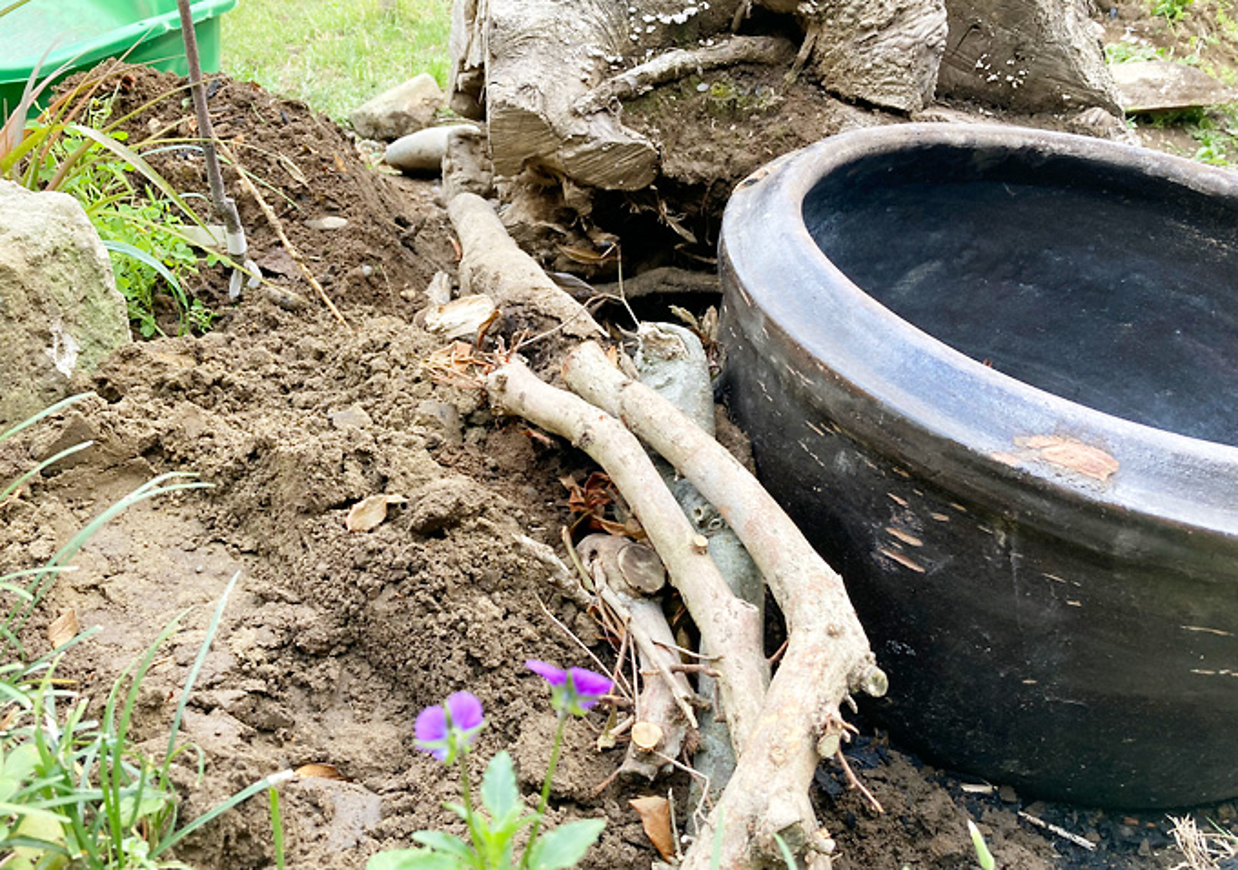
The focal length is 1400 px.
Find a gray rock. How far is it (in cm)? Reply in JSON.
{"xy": [399, 110], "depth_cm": 204.1}
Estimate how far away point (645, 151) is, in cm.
134.6
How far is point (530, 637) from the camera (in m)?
1.02
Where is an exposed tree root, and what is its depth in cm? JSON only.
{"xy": [683, 68], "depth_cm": 140.6}
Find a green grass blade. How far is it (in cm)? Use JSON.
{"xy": [197, 668], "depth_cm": 82.7}
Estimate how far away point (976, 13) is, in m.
1.49
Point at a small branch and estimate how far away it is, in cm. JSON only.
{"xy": [661, 530], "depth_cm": 103.6}
